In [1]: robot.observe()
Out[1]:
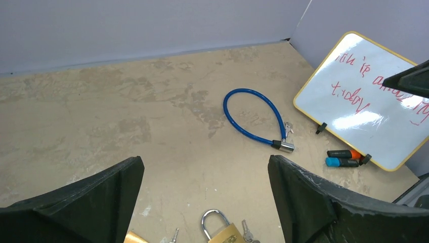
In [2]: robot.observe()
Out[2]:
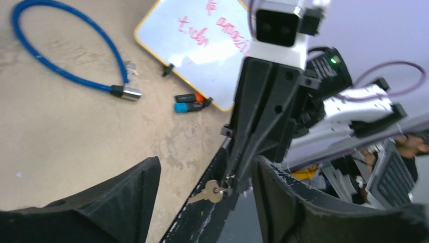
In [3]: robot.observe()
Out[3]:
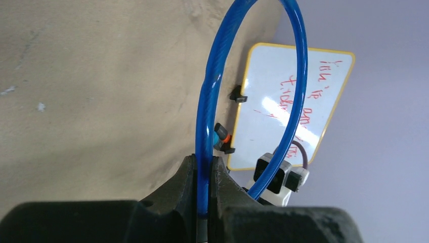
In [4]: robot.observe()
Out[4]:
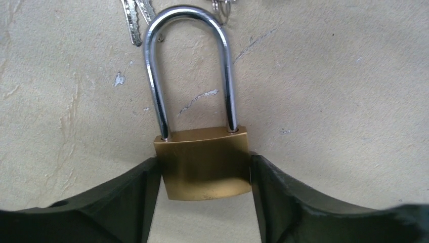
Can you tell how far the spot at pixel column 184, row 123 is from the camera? around 0.138 m
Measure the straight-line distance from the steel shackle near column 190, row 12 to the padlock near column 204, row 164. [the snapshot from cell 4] around 0.086 m
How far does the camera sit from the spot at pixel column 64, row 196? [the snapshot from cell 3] around 0.193 m
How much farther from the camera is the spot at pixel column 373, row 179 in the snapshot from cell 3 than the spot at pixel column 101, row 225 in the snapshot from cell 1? 0.549 m
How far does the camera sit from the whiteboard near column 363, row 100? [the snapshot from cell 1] around 0.635 m
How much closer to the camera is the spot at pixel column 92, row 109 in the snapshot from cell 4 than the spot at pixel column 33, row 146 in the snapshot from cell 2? 0.183 m
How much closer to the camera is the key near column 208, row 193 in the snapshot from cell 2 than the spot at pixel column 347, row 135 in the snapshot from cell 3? 0.478 m
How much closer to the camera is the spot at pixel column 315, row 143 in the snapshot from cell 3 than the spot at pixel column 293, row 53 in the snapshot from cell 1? 0.293 m
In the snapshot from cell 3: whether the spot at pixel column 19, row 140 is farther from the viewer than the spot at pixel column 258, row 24 no
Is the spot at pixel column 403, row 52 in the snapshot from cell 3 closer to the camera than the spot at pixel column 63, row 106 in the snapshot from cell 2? no
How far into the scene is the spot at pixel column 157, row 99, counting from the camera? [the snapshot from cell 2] around 0.548 m
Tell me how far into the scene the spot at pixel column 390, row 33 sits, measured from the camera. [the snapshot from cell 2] around 0.606 m
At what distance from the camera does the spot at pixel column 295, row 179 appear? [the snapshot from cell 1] around 0.107 m
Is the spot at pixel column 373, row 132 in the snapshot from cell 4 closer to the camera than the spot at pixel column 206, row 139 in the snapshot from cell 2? yes
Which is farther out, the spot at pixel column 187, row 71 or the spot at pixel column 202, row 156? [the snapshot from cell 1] the spot at pixel column 187, row 71
